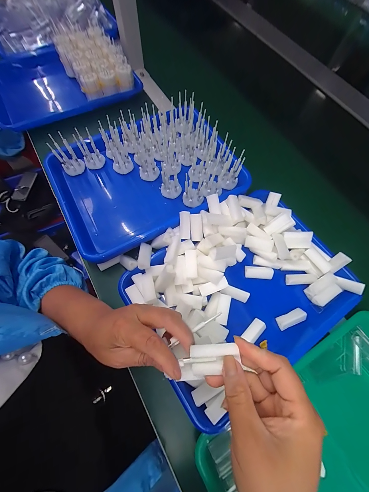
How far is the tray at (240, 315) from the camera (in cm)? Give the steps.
Endpoints: (198, 429), (350, 292)
True size ≈ 33.1 cm
Apparent size = sqrt((350 - 198)^2 + (429 - 292)^2) = 205 px
Focal length ≈ 200 px
Distance from the camera = focal length * true size / apparent size = 200 * 33.1 / 205 = 32.3 cm
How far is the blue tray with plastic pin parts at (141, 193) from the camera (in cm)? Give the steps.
Endpoints: (69, 230), (244, 156)
True size ≈ 36.3 cm
Apparent size = sqrt((244 - 69)^2 + (230 - 156)^2) = 190 px
Distance from the camera = focal length * true size / apparent size = 200 * 36.3 / 190 = 38.2 cm
